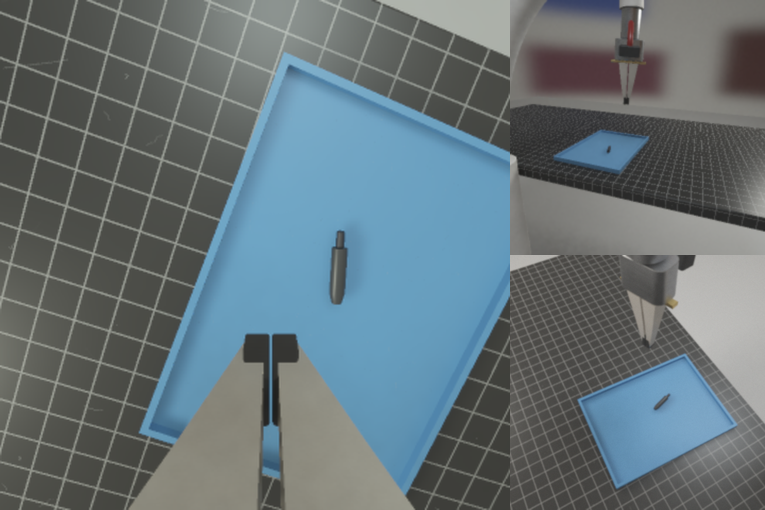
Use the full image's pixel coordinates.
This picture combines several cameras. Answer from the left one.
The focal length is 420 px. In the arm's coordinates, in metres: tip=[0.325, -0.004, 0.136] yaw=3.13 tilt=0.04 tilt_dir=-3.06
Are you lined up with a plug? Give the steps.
Plug: at (338, 269)
Going straight down, the gripper lands at: (262, 257)
Offset right in the picture ≈ 0.048 m
Offset up in the picture ≈ -0.007 m
Picture right, in the arm's axes = (cos(yaw), sin(yaw)) = (cos(3.13), sin(3.13)) = (-1.000, 0.012)
Picture up, in the arm's axes = (-sin(yaw), cos(yaw)) = (-0.012, -1.000)
Move = offset right × picture right + offset up × picture up = 0.048 × (-1.000, 0.012) + (-0.007) × (-0.012, -1.000) = (-0.048, 0.008) m
Goal = tip + move = (0.325, -0.004) + (-0.048, 0.008) = (0.277, 0.004) m
Distance to move = √((-0.048)² + 0.008²) = 0.049 m
Lined up (within 0.02 m)? 0.049 ≥ 0.02, so no
